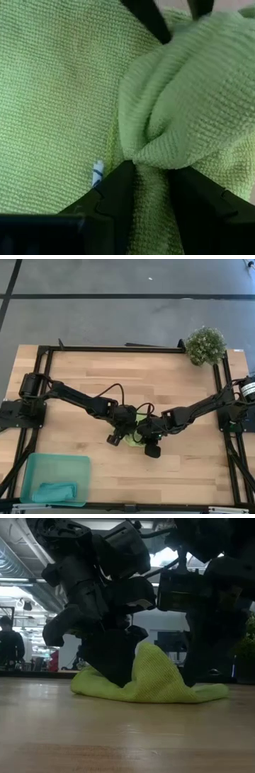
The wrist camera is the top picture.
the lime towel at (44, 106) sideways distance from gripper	Left: 56 mm
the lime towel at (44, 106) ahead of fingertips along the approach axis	21 mm
